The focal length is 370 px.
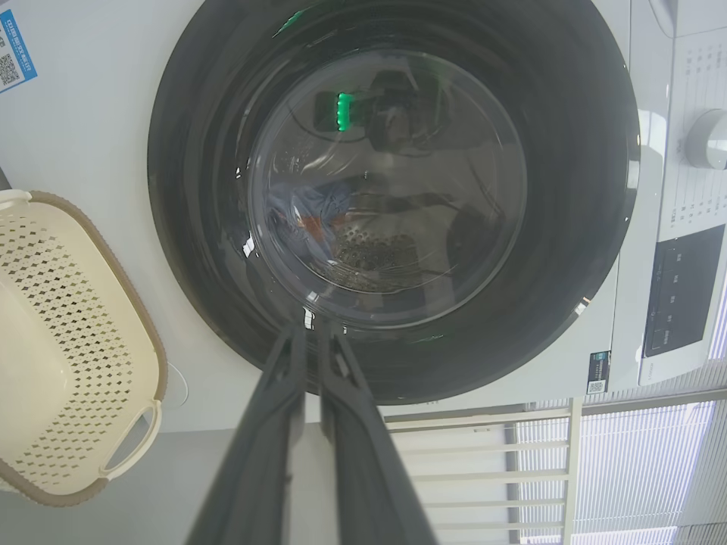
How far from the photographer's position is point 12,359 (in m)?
0.40

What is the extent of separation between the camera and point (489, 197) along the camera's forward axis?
0.41 m

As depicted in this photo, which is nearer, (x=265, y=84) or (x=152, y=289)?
(x=265, y=84)

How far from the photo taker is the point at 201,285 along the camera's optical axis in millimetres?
420

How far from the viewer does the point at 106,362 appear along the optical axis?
0.47m

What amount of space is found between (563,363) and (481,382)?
0.378 feet

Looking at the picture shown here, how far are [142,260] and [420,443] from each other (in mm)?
1644

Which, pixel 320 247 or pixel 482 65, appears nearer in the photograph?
pixel 482 65

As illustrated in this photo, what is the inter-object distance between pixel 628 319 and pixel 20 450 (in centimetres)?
73.5

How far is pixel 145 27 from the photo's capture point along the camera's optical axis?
0.35 metres

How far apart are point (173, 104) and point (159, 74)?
0.160 feet

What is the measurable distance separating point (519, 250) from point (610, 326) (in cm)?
15.8

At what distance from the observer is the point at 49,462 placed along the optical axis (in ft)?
1.19

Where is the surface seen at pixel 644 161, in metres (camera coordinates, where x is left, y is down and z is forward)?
(-0.276, -0.109, 0.386)

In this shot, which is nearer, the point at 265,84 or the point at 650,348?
the point at 265,84

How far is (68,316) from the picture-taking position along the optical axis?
17.69 inches

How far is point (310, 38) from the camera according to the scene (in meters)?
0.34

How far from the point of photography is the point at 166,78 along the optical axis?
0.34 meters

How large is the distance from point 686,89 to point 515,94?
6.32 inches

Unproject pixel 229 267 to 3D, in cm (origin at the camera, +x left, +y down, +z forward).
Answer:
(15.6, -0.6, 42.3)

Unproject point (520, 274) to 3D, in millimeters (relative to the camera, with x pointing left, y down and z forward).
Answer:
(-171, 3, 419)
